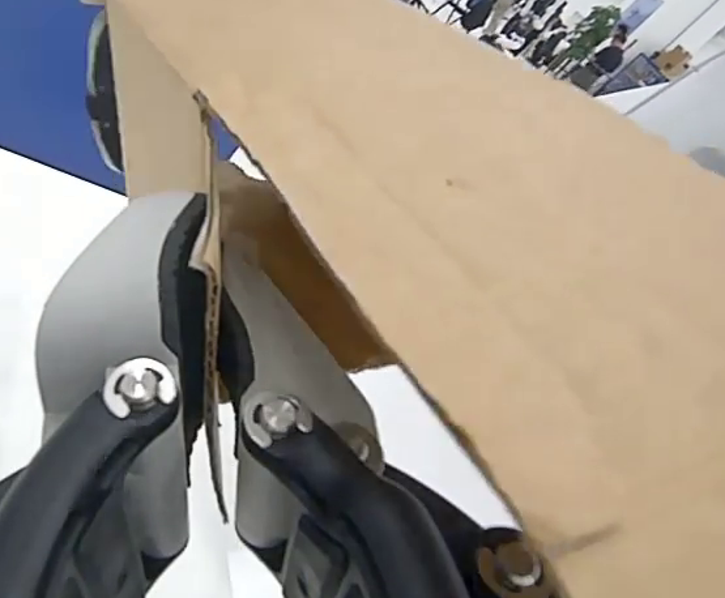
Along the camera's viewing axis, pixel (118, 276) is 97 millimetres out.
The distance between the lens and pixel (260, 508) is 89 millimetres.
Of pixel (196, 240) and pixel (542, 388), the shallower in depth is pixel (542, 388).
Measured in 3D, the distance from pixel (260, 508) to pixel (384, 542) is 21 millimetres.
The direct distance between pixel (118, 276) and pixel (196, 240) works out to 17 millimetres.
